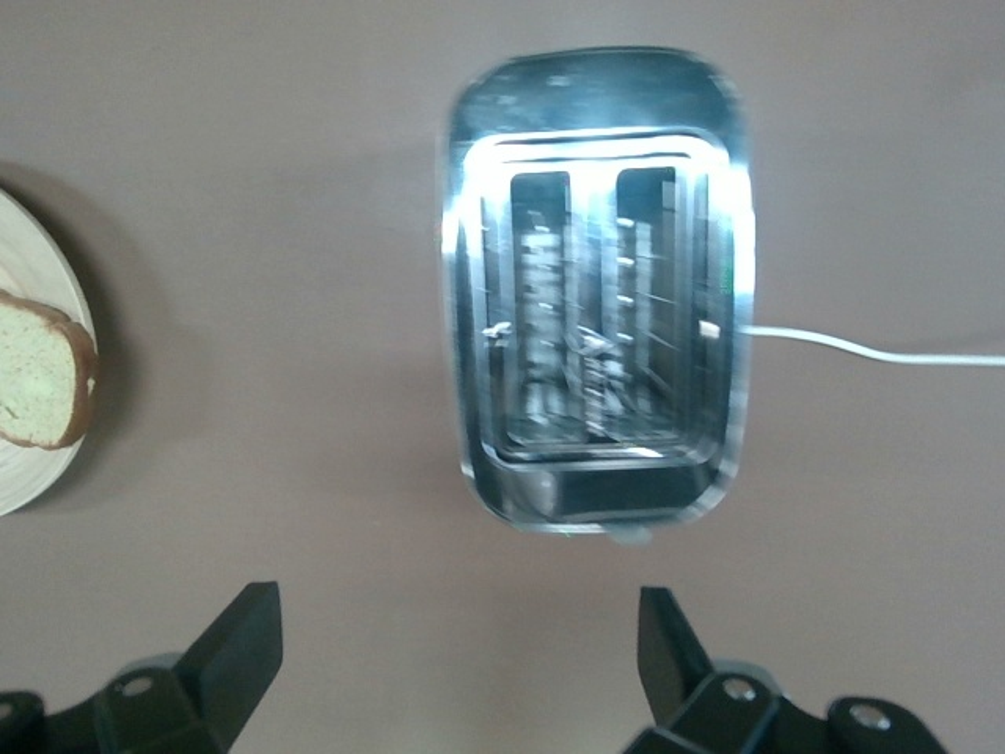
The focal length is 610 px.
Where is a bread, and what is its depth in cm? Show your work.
Position in the image: (47, 352)
Edges: (48, 307), (48, 448)
Size in the image = 448 - 307 = 141 px
Real size: about 11.1 cm
Depth = focal length * real size / size in the image = 610 * 11.1 / 141 = 48.0 cm
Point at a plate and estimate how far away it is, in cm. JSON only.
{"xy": [36, 274], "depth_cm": 47.4}
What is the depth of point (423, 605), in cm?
54.6
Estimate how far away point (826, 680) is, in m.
0.548
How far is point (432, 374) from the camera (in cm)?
50.6
